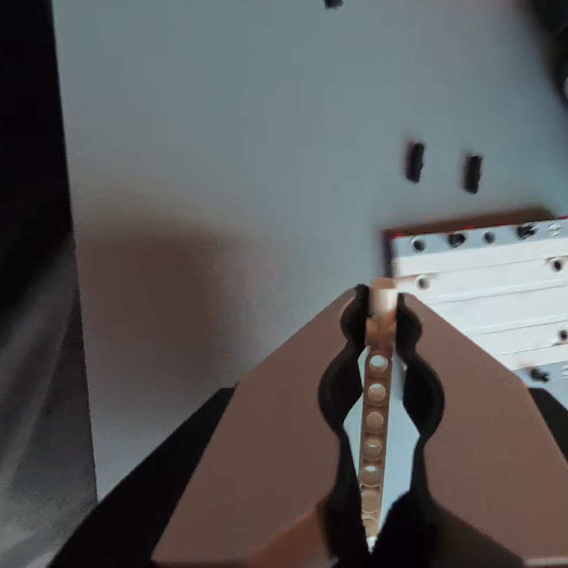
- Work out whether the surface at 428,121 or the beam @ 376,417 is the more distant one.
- the surface at 428,121
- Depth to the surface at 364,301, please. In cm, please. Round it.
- Approximately 13 centimetres.
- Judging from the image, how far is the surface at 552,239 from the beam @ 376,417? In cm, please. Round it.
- roughly 13 centimetres
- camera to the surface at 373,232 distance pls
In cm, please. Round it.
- Its depth is about 20 centimetres.
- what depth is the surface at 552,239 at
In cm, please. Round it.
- Close to 19 centimetres.
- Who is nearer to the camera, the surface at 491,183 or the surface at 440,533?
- I'd say the surface at 440,533.
